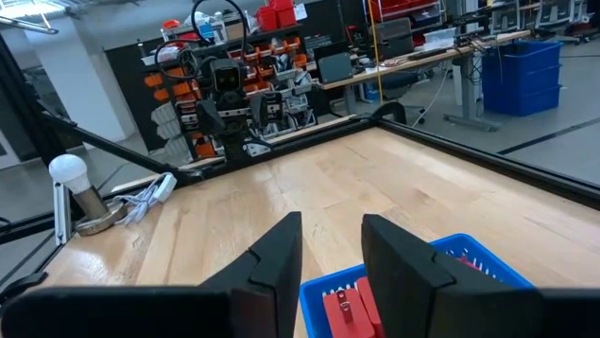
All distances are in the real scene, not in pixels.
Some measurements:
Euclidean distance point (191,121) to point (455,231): 43.3cm
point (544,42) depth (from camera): 275.8cm
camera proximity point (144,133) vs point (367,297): Point (367,297)
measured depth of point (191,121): 52.2cm
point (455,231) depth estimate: 35.0cm
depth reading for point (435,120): 335.8cm
